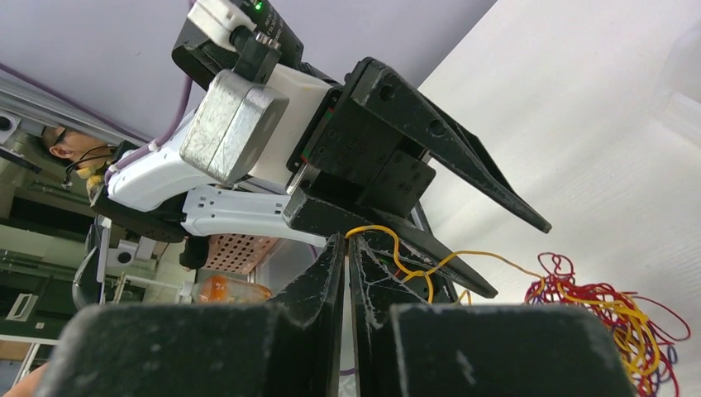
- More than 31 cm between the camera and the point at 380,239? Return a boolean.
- false
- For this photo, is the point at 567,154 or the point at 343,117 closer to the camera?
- the point at 343,117
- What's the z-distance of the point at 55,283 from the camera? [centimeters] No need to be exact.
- roughly 352 cm
